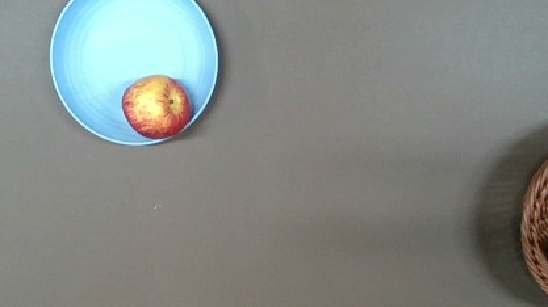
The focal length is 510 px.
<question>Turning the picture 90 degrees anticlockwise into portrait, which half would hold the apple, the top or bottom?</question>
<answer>bottom</answer>
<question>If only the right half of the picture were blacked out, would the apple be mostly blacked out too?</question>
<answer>no</answer>
